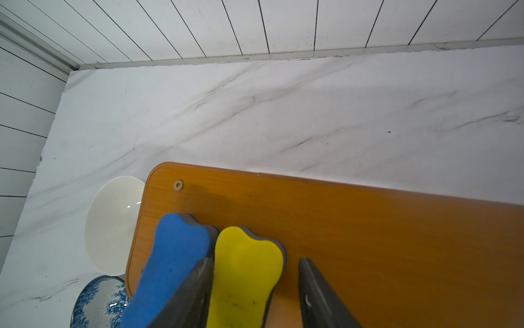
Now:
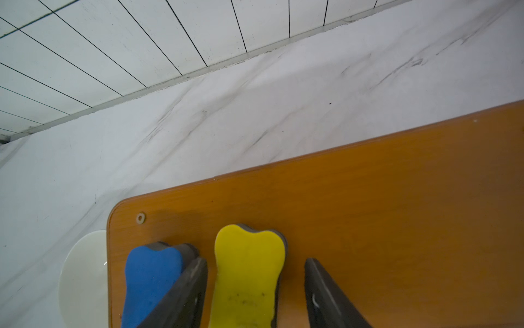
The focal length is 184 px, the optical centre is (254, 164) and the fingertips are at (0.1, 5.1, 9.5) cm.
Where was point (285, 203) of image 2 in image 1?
[323, 227]
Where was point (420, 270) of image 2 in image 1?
out of view
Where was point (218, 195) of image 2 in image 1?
[256, 193]
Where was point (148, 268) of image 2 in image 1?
[176, 237]
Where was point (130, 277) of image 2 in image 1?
[159, 238]
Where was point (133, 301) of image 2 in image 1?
[154, 262]
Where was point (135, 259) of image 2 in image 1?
[167, 224]
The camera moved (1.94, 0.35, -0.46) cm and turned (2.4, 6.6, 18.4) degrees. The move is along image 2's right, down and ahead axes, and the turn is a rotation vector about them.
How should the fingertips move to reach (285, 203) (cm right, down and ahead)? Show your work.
Match in image 1: (323, 227)
Lens distortion: small
Corrected for the turn = (323, 227) rotated by (-2.4, -6.6, -18.4) degrees = (318, 212)
Disparity in x = 318 - 285 = 33 px
Pixels from centre = 318 - 254 = 64 px
Depth = (focal length * move right - pixels from centre * move ahead) / disparity = (184 * 1.94 - 64 * (-0.46)) / 33 = (356.96 - (-29.44)) / 33 = 386.4 / 33 = 11.7 cm
Right of the camera ~ 1.9 cm
Down from the camera ~ 2.3 cm
Offset = (right, down, depth) - fingertips = (1.9, 2.3, 11.7) - (0.1, 5.1, 9.5) = (1.8, -2.8, 2.2) cm
Would closing now pinch that exact spot? no
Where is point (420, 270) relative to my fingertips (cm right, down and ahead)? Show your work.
Match in image 1: out of view, so can't triangulate
Depth ~ 9.6 cm
Right of the camera ~ 8.7 cm
Down from the camera ~ 5.2 cm
Offset = (right, down, depth) - fingertips = (8.7, 5.2, 9.6) - (0.1, 5.1, 9.5) = (8.6, 0.1, 0.1) cm
Would closing now pinch that exact spot? no
